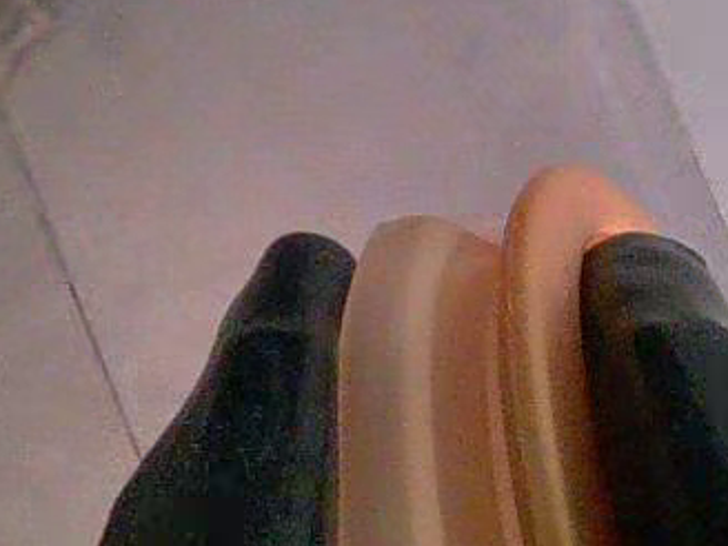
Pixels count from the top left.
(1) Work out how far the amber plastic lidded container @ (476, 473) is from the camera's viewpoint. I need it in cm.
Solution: Maybe 7.5 centimetres.
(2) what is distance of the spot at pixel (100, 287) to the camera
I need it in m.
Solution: It's 0.690 metres away.
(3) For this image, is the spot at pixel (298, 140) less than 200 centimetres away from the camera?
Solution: yes
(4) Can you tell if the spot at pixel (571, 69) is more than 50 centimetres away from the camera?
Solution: yes
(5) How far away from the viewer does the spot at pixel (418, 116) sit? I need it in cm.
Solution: It's about 72.0 centimetres away.
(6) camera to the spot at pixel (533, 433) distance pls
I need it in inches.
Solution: Approximately 2.9 inches.
